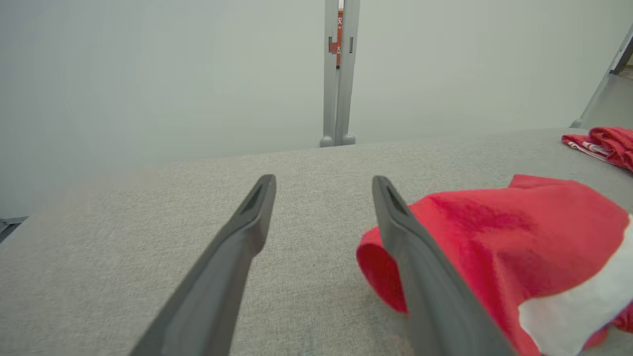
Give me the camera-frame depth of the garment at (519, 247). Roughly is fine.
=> The range from the camera to the garment at (519, 247) is 5 in.
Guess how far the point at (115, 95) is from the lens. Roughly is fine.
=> The photo places the point at (115, 95) at a depth of 21 in.
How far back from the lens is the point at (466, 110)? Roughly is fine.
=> Along the camera's viewing axis, the point at (466, 110) is 30 in out.
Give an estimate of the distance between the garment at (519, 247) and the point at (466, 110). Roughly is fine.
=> Measured in 3D, the distance from the garment at (519, 247) to the point at (466, 110) is 30 in.
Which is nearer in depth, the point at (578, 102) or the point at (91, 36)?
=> In this photo, of the point at (578, 102) and the point at (91, 36), the one closer to the camera is the point at (91, 36).
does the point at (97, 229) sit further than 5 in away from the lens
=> Yes
